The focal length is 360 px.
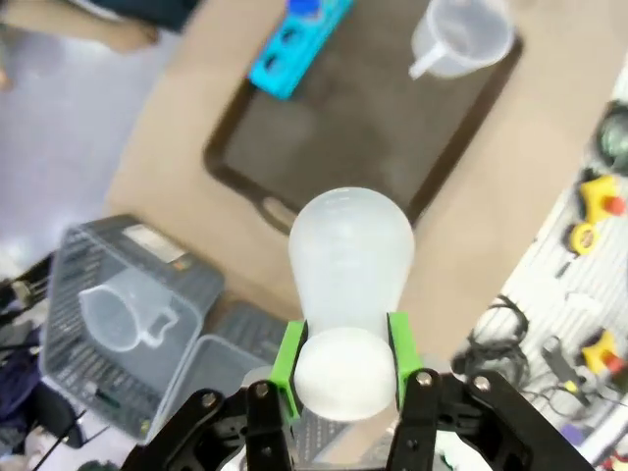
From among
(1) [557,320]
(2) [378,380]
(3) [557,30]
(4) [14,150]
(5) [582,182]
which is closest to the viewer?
(2) [378,380]

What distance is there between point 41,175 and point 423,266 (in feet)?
6.17

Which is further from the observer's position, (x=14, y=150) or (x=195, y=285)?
(x=14, y=150)

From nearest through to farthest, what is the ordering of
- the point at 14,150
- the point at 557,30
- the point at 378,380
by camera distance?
the point at 378,380 → the point at 557,30 → the point at 14,150

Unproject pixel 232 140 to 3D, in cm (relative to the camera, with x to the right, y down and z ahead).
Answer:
(-11.2, -13.4, 45.5)

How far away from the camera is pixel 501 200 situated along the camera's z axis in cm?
45.7

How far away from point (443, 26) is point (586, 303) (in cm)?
61.0

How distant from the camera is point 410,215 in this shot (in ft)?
1.49

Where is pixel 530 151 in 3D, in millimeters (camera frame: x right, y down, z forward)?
(306, -128, 434)

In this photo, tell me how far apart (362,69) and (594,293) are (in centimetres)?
69.0

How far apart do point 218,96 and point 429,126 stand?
28.4cm

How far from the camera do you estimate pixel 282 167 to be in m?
0.46

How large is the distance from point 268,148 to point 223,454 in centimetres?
40.6

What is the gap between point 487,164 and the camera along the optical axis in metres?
0.45

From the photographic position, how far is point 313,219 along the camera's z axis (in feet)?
0.67

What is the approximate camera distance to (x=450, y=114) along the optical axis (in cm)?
42.6

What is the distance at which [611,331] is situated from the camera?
2.088 feet

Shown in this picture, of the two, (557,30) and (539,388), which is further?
(539,388)

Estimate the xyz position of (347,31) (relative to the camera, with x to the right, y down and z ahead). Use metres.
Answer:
(0.041, -0.272, 0.407)

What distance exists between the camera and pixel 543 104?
1.358 ft

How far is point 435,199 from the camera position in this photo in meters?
0.46

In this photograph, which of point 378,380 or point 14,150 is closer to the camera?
point 378,380

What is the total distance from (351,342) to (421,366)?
0.081 feet
